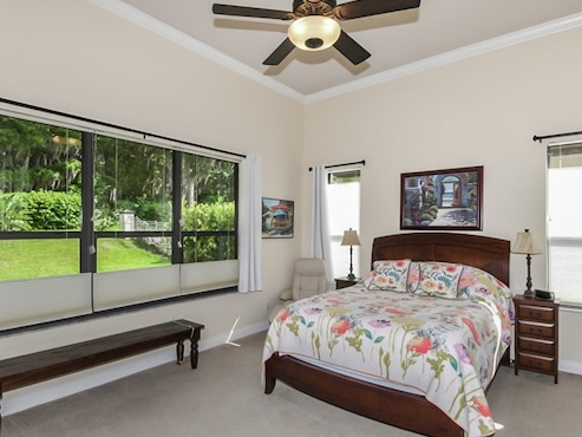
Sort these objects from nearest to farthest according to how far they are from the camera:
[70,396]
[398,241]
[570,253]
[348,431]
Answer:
[348,431] < [70,396] < [570,253] < [398,241]

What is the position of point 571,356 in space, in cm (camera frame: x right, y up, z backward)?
(291, -143, -361)

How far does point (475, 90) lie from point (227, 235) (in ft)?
11.8

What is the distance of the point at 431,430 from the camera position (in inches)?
89.3

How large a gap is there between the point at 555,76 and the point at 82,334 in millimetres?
5415

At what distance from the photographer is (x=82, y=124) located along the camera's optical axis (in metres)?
3.31

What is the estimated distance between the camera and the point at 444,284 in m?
3.71

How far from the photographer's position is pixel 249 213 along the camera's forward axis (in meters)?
4.82

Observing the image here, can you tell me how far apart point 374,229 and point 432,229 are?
2.73 feet

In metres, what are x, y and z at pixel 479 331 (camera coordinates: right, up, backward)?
(1.48, -0.88, -2.75)

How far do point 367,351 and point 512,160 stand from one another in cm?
293

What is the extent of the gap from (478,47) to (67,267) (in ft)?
16.4

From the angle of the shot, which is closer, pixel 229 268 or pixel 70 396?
pixel 70 396

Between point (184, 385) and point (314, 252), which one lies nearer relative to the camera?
point (184, 385)

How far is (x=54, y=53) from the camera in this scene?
3184mm

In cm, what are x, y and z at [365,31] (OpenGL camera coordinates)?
(82, 204, -397)

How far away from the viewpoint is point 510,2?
345 centimetres

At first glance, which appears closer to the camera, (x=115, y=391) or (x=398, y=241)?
(x=115, y=391)

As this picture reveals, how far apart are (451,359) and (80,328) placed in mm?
3125

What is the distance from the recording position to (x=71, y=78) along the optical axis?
329 centimetres

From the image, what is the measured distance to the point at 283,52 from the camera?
299cm

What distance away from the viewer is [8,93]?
293cm

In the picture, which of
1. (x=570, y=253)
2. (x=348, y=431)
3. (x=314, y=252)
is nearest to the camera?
(x=348, y=431)
